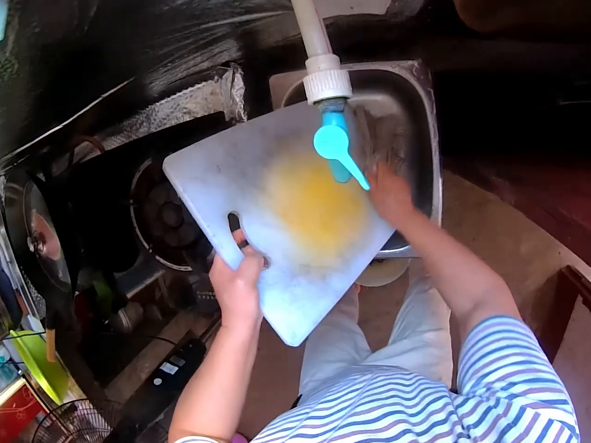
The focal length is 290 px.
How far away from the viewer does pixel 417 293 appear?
0.66 m

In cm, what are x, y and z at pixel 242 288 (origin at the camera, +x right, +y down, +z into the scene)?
(-6.0, 7.6, 31.4)

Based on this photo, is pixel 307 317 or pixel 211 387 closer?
pixel 211 387

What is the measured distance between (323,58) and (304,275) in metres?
0.28

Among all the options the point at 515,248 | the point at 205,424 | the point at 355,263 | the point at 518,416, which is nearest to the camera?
the point at 518,416

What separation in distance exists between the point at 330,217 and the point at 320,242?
47mm

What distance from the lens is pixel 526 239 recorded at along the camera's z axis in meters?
0.87

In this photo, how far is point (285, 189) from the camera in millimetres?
405

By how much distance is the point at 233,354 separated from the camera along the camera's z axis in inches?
12.12

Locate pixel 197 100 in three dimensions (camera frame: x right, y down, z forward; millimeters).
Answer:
(-192, -243, 506)

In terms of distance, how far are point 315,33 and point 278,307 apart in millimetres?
322

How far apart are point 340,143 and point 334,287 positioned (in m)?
0.24

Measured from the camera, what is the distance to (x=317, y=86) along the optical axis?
24.3cm

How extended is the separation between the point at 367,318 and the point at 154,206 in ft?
3.55

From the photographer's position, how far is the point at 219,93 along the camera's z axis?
487 mm

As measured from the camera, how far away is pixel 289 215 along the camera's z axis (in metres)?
0.40

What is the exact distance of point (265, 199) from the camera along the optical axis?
38.3 cm

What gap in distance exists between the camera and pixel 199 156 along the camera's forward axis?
340 millimetres

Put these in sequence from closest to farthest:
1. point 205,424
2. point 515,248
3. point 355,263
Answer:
point 205,424
point 355,263
point 515,248

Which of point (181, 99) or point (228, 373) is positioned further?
point (181, 99)

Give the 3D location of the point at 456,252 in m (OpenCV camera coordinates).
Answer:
(0.232, 0.041, 0.362)

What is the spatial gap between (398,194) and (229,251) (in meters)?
0.30
